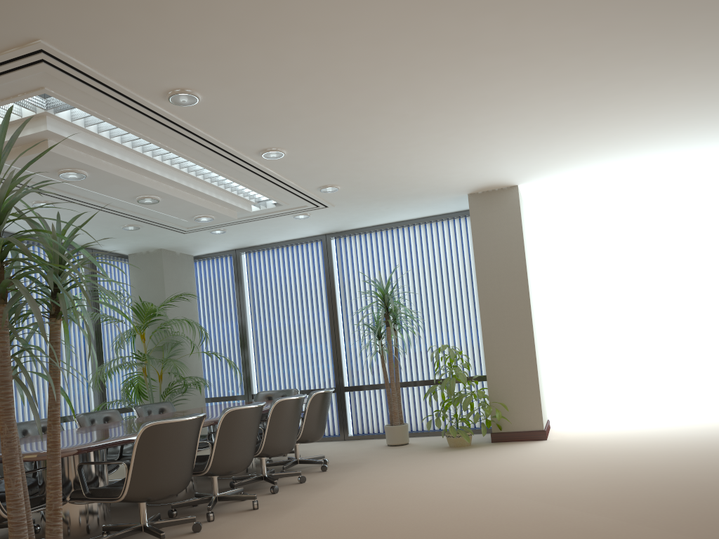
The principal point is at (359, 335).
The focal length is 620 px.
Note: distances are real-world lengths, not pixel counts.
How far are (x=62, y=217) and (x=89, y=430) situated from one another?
294cm

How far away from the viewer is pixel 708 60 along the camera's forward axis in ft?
14.6

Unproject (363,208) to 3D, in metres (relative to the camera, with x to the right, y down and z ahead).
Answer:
(0.05, -1.60, 7.79)

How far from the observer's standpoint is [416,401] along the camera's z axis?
28.8 ft

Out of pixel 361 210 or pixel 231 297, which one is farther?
pixel 231 297

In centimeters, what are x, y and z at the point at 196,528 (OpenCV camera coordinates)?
(-117, 139, 445)

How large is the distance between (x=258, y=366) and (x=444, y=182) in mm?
4229

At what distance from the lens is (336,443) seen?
873 centimetres

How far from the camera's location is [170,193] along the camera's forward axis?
5.86 metres

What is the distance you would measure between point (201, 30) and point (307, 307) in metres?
6.04

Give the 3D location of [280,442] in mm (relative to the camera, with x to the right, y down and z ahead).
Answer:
(-725, 983, 5679)

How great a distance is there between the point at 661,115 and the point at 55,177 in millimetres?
5226

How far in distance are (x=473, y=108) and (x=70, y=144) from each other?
312 centimetres

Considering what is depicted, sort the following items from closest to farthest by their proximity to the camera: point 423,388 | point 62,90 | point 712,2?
point 712,2
point 62,90
point 423,388

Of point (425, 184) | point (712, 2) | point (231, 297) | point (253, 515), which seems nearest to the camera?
point (712, 2)

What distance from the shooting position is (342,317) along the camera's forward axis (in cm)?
918

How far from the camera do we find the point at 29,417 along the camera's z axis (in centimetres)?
755

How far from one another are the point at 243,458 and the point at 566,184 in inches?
204

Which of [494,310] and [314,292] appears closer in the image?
[494,310]

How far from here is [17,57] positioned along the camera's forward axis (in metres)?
3.55

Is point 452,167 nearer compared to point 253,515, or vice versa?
point 253,515

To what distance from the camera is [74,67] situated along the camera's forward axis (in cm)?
370

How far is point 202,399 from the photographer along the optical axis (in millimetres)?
9629
